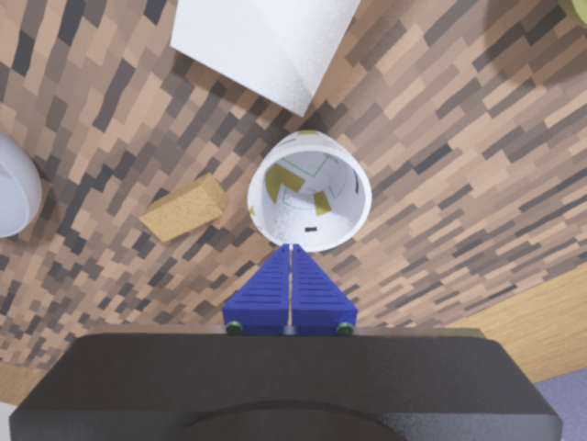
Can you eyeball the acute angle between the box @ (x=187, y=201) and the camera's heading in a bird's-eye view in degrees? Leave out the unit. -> 60
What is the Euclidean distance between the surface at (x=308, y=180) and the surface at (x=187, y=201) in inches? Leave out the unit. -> 4.9
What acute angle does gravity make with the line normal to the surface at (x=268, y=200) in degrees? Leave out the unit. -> 81
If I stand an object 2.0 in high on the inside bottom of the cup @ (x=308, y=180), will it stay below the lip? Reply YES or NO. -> YES.
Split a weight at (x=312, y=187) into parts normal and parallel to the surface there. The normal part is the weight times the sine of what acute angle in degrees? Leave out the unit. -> 89
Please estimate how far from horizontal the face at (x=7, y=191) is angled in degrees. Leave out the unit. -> 40
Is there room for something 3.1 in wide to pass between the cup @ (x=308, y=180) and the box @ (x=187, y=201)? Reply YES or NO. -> NO.
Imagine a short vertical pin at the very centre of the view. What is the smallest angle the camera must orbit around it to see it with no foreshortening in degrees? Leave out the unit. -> 55
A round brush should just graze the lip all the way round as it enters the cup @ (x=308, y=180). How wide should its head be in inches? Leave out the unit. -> 3.4
